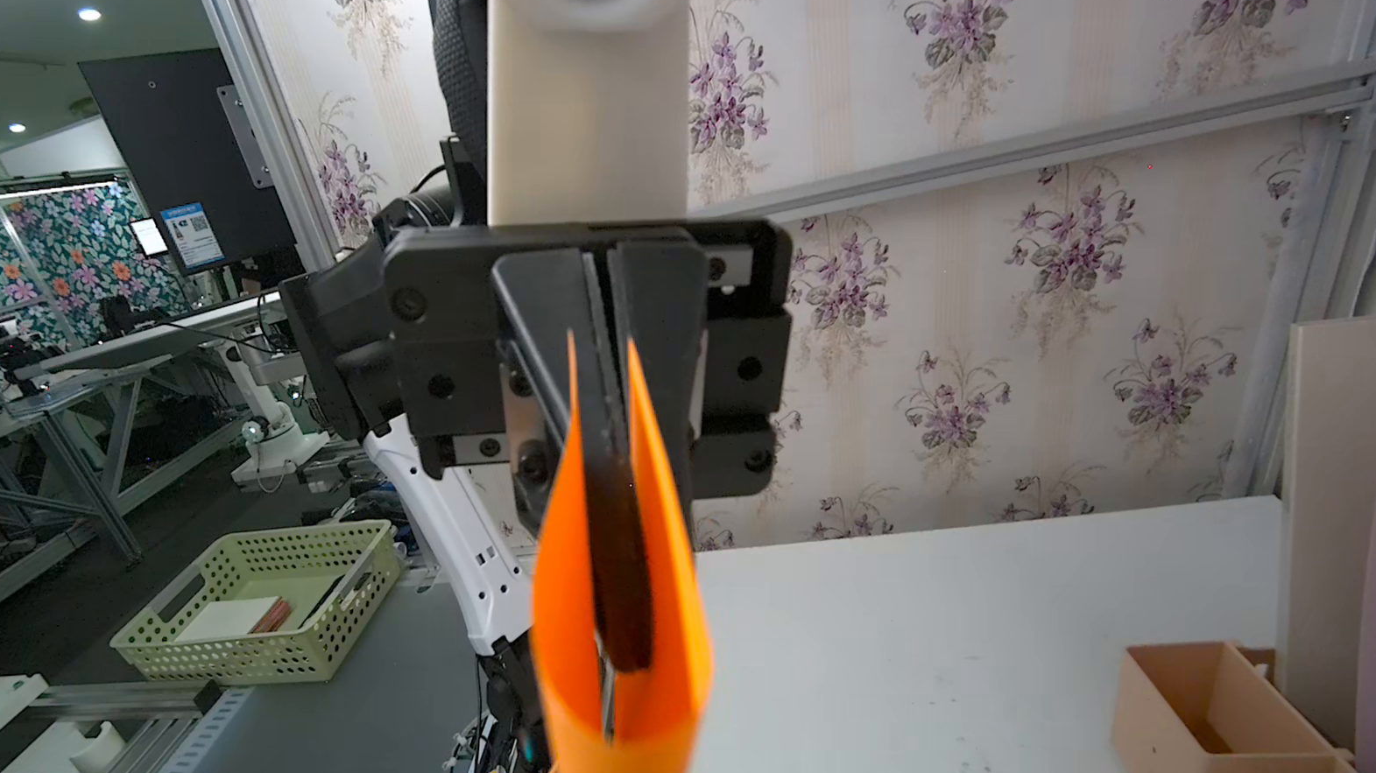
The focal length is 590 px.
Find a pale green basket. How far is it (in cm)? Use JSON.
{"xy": [290, 560], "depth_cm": 89.3}
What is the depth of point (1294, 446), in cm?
35.3
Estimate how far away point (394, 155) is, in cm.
66.5
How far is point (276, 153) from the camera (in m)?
0.664
